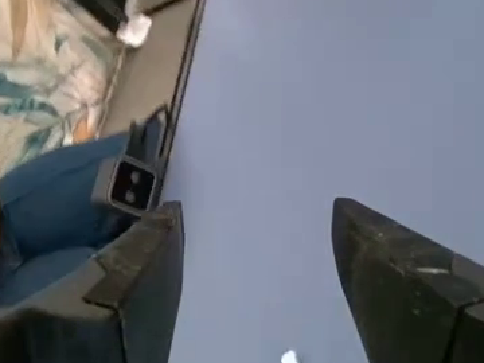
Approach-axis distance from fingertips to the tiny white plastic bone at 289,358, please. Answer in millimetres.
Around 110 millimetres.
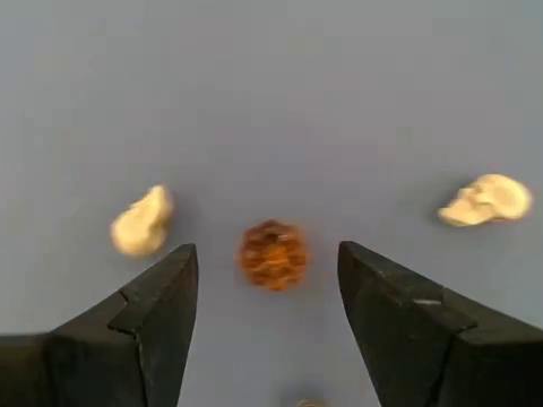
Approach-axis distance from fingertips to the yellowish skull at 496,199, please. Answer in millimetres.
Around 10 millimetres.
